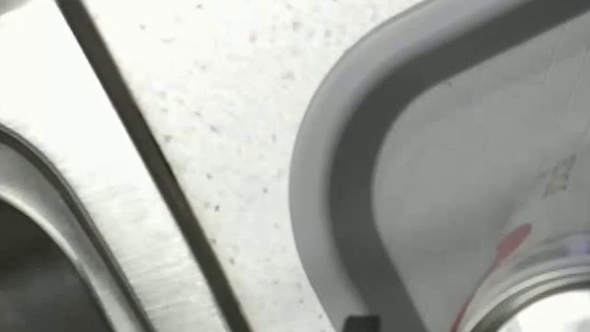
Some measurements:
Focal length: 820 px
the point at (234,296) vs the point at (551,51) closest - The point at (551,51).
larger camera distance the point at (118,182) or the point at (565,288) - The point at (118,182).
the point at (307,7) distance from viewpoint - 236 mm.
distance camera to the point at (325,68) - 237 mm.
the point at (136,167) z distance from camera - 257 mm.
